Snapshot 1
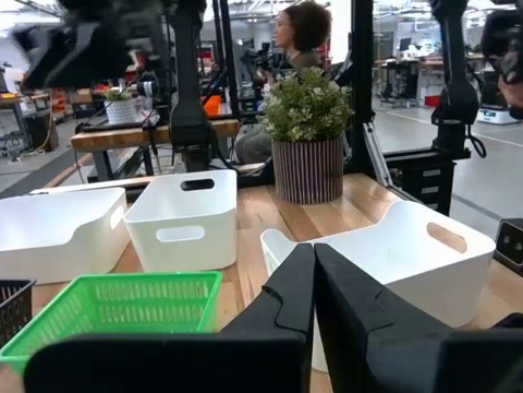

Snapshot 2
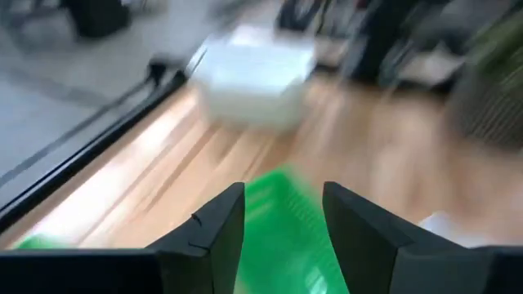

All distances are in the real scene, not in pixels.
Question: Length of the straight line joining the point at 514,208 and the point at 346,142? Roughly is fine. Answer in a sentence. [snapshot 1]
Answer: The distance is about 2272 mm.

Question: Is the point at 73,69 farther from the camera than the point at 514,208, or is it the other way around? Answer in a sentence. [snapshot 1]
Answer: The point at 514,208 sits farther back.

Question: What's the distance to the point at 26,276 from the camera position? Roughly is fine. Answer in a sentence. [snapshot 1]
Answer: It's 488 mm away.

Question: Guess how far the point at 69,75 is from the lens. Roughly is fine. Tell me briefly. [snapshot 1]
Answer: Roughly 374 mm.

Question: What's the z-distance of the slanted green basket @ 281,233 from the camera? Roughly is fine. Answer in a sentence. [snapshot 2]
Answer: Its depth is about 319 mm.

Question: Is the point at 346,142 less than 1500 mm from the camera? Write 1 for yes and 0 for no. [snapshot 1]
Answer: 1

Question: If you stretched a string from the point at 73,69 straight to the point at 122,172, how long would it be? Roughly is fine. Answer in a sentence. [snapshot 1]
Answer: They're about 1719 mm apart.

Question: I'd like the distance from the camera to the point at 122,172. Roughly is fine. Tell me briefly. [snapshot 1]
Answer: About 1997 mm from the camera.

